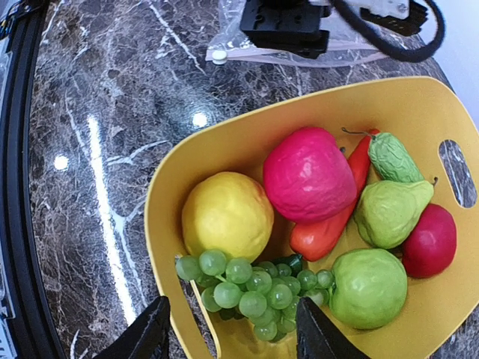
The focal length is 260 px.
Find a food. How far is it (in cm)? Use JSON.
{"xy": [308, 179], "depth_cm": 17.0}
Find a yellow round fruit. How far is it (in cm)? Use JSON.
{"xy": [228, 215], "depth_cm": 17.3}
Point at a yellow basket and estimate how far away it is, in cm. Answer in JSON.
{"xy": [416, 108], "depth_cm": 21.9}
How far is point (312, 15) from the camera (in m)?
0.153
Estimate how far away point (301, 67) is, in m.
0.309
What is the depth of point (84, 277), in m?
0.222
